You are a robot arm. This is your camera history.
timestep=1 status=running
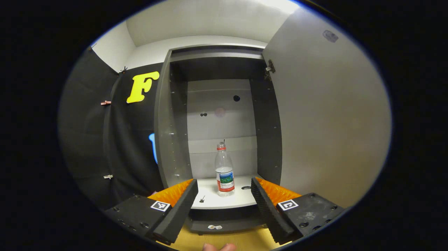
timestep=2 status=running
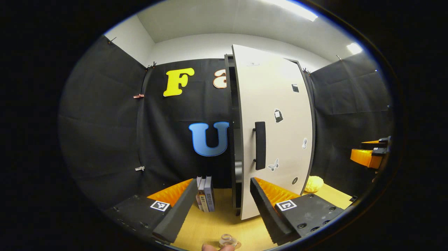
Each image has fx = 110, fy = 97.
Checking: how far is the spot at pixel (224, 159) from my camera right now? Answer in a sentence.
The range from the camera to the spot at pixel (224, 159) is 0.860 m.
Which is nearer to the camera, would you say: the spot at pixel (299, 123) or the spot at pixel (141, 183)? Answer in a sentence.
Between the spot at pixel (299, 123) and the spot at pixel (141, 183), the lens is nearest to the spot at pixel (299, 123).
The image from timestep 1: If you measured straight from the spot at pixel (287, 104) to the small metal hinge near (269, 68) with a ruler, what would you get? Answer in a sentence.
From the spot at pixel (287, 104) to the small metal hinge near (269, 68) it is 0.167 m.
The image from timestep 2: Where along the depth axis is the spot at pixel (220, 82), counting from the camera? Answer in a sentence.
The spot at pixel (220, 82) appears at a camera distance of 0.891 m.
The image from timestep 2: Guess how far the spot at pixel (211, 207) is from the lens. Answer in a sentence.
The spot at pixel (211, 207) sits 0.485 m from the camera.
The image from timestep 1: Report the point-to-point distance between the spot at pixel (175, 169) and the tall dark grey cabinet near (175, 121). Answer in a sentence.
The straight-line distance between the spot at pixel (175, 169) and the tall dark grey cabinet near (175, 121) is 0.190 m.
